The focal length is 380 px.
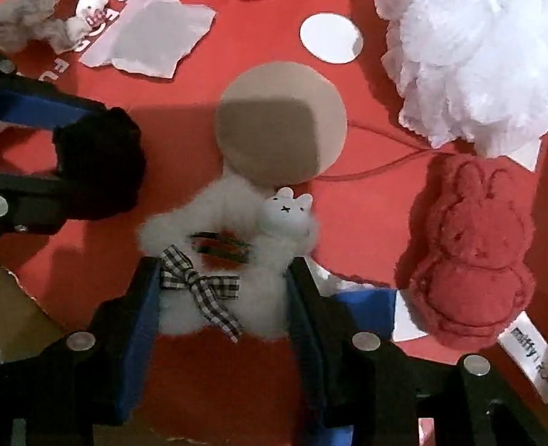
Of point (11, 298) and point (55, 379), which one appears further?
point (11, 298)

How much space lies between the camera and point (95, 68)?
16.6 cm

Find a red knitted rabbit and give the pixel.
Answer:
[471, 246]

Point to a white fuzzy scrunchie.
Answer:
[221, 246]

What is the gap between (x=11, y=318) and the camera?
0.110 m

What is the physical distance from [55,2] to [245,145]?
125mm

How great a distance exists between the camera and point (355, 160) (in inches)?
6.02

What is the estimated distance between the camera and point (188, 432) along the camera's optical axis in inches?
4.69

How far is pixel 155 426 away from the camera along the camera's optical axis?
113 millimetres

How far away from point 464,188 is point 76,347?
5.08 inches

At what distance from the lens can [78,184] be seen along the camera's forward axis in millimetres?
111

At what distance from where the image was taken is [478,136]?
127 millimetres

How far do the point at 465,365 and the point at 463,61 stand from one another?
0.318 feet

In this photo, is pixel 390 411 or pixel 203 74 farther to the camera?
pixel 203 74

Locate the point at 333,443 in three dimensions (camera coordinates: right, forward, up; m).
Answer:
(0.022, 0.111, -0.073)

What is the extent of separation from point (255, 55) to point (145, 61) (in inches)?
2.01

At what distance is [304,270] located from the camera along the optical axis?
0.111 metres

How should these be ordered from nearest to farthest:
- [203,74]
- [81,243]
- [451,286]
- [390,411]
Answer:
1. [390,411]
2. [451,286]
3. [81,243]
4. [203,74]

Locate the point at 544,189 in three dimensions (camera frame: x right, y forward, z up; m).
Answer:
(0.131, 0.148, 0.011)
